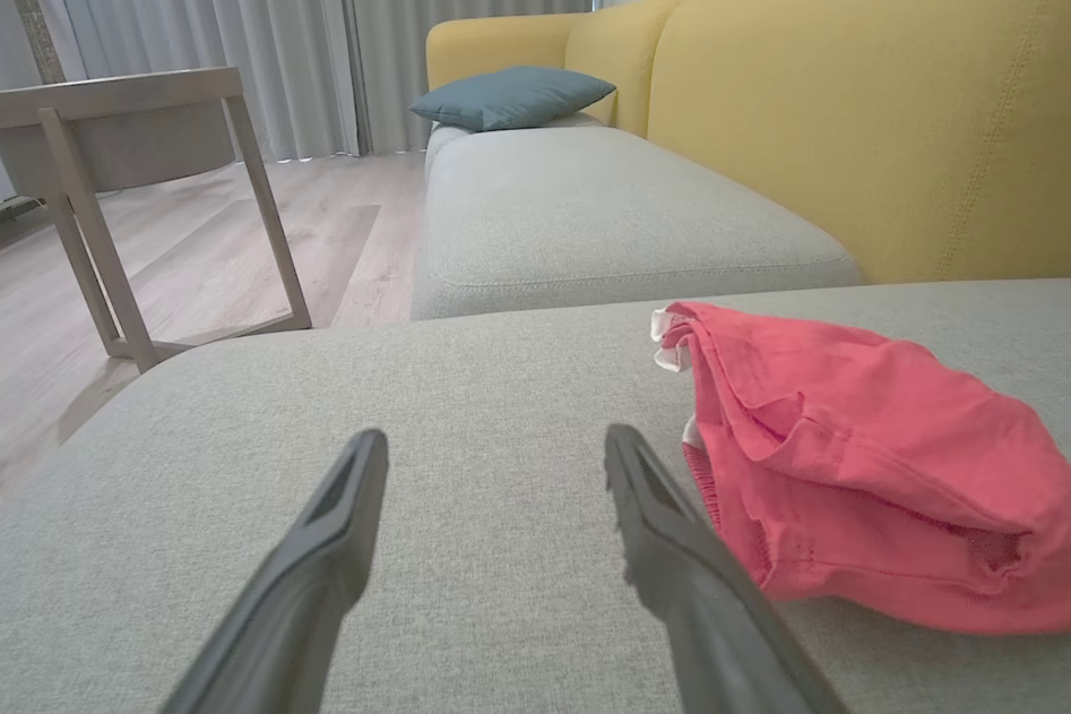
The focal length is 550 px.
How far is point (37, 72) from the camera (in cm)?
258.9
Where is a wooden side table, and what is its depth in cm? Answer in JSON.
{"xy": [98, 113], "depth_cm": 76.5}
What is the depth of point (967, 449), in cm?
20.2
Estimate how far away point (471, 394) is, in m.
0.359
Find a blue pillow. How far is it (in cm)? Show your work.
Pixel: (510, 94)
Edges: (410, 106), (615, 89)
Apparent size = sqrt((615 - 410)**2 + (106 - 89)**2) = 206 px
True size ~ 65.3 cm
Distance from the camera = focal length * true size / apparent size = 550 * 65.3 / 206 = 174.3 cm
